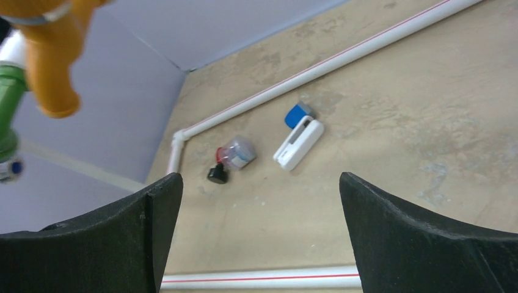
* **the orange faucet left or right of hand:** left
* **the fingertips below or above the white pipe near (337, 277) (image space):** above
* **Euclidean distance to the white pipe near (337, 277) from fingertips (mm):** 266
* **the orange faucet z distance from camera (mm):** 128
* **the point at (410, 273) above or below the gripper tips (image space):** below
